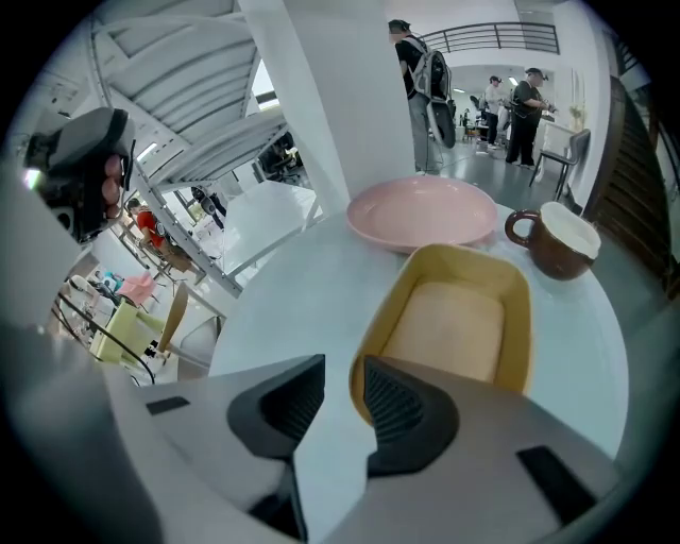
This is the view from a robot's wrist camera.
For this image, is the spot at (x=225, y=233) less than 80 in away from the camera?
Yes.
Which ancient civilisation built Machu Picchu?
The Inca
between the yellow rectangular container located at (x=452, y=325) and the spot at (x=465, y=185) which is further from camera
spot at (x=465, y=185)
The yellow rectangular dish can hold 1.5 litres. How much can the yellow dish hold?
The yellow dish can hold 1.5 litres.
Calculate the distance from the round pale table located at (x=286, y=309) to the yellow rectangular container located at (x=452, y=325). In inches, please. Number only.
8.3
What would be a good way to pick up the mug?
Grip it by the handle
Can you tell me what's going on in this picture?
A gripper is held over a round pale table with a pink plate, a yellow rectangular dish and a brown mug, while people stand in the busy room behind.
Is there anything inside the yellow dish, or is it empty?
It's empty
I'd like the distance from the camera to the spot at (x=368, y=207). In inches, please. Number only.
12.3
